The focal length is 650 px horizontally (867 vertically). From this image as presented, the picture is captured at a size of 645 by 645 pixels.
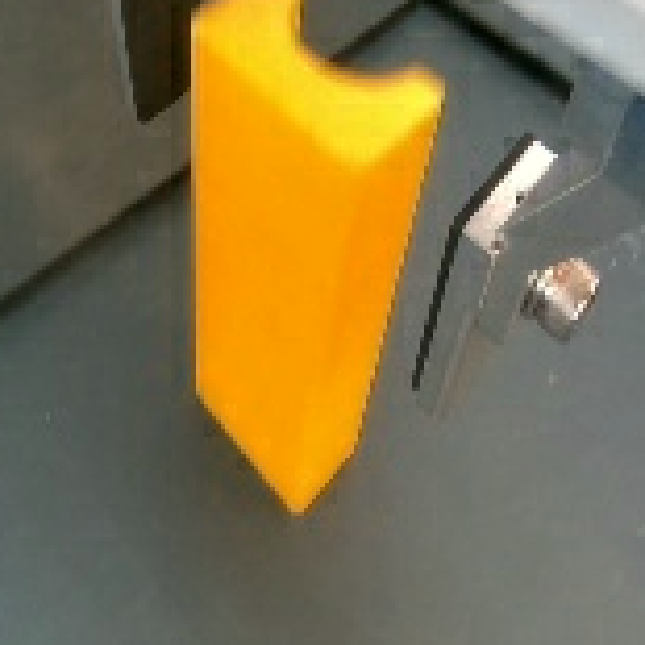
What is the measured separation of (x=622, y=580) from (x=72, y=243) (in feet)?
0.636

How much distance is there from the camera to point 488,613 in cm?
18.8

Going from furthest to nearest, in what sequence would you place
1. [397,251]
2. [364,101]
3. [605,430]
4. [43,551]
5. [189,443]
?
[605,430] → [189,443] → [43,551] → [397,251] → [364,101]

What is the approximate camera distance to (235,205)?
0.488 feet

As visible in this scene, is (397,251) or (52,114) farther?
(52,114)

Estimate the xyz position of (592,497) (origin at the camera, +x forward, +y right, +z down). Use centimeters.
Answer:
(21.2, 8.5, 4.1)

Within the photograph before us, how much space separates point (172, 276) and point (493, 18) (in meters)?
0.193

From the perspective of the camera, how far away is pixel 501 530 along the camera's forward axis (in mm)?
202

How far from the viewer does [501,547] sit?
0.652 ft

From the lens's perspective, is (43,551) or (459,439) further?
(459,439)

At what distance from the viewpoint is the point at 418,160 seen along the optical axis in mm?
136

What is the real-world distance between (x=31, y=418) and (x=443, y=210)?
16.8 centimetres

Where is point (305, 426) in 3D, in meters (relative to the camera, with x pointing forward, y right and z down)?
(0.168, -0.005, 0.020)

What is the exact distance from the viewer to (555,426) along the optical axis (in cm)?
22.4

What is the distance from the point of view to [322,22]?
293 mm

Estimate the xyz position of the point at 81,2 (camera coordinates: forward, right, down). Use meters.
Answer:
(0.221, -0.085, -0.085)

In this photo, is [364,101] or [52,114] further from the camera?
[52,114]

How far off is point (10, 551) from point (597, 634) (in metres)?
0.167

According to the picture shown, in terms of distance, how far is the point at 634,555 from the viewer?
205 millimetres

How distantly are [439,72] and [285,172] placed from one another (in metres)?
0.205

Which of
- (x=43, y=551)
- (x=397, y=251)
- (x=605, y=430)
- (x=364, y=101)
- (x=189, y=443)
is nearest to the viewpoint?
(x=364, y=101)

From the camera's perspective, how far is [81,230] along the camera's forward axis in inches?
8.77

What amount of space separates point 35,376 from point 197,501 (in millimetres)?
63
